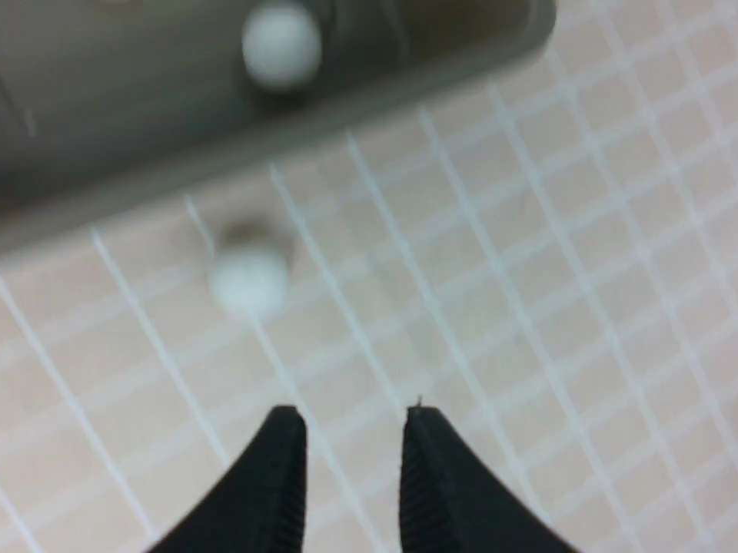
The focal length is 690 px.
The spot at pixel <699, 328> appears at a camera distance of four hundred fifty-eight millimetres.
The spot at pixel <477, 121> lies at roughly four hundred nine millimetres from the camera.
Comparing how far the spot at pixel <363, 285> and the spot at pixel <728, 380> are from the camera, the farther is the spot at pixel <728, 380>.
Measured from the camera, the farther of the spot at pixel <500, 234> and the spot at pixel <158, 528> is the spot at pixel <500, 234>.
